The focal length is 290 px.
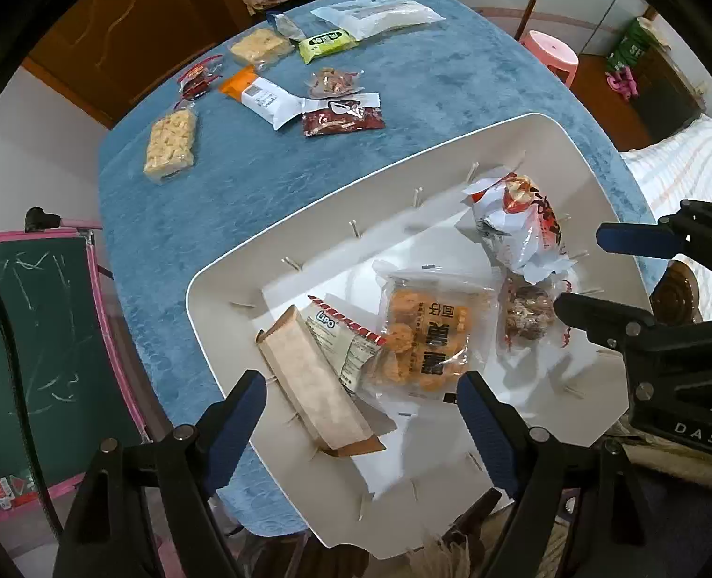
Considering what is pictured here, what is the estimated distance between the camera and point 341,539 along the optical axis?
0.517 ft

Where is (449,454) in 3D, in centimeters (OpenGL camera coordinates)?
(8.6, -15.2, -22.5)

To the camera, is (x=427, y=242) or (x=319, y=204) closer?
(x=319, y=204)

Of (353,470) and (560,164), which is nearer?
(560,164)

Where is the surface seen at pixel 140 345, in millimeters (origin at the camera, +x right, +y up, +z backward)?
(-249, -62, -259)

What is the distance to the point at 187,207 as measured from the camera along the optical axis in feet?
0.88

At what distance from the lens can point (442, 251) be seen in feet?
0.80

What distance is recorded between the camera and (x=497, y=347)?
0.761 ft

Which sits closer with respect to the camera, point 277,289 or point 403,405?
point 403,405

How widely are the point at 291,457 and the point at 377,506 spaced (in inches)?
4.19

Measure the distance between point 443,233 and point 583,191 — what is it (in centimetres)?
13.6

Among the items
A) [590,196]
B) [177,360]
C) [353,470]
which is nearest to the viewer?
[590,196]

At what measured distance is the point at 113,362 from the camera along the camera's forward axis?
1.342 ft

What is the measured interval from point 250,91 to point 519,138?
11.30 inches

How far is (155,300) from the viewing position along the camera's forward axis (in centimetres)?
26.2

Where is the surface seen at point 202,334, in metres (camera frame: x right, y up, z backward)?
(-0.102, -0.030, -0.170)

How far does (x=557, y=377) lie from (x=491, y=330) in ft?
0.33

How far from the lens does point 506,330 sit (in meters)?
0.21

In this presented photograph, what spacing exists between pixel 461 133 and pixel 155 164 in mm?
339

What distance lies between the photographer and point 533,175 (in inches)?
8.91

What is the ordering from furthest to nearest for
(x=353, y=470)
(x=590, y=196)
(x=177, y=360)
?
(x=177, y=360)
(x=353, y=470)
(x=590, y=196)

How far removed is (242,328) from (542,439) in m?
0.22

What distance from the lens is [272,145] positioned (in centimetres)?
26.9
